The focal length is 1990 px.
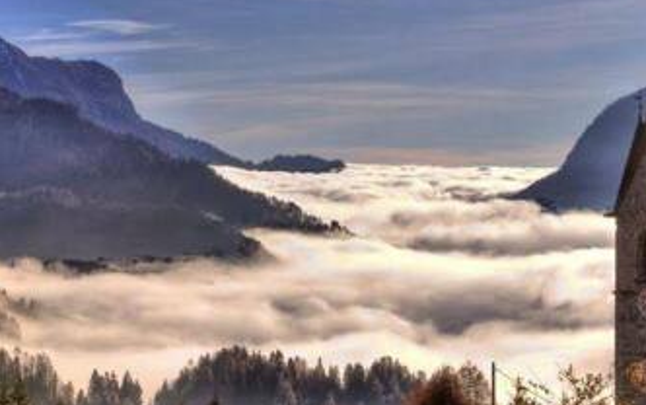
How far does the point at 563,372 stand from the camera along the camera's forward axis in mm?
49119

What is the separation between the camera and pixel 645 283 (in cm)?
6970

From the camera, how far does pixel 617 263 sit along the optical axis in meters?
70.5

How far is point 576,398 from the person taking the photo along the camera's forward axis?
155 feet

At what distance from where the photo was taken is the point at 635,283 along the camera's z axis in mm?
69895

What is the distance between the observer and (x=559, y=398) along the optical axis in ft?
160

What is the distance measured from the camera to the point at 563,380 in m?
49.9

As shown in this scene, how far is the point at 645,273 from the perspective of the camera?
230ft

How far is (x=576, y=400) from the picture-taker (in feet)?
155
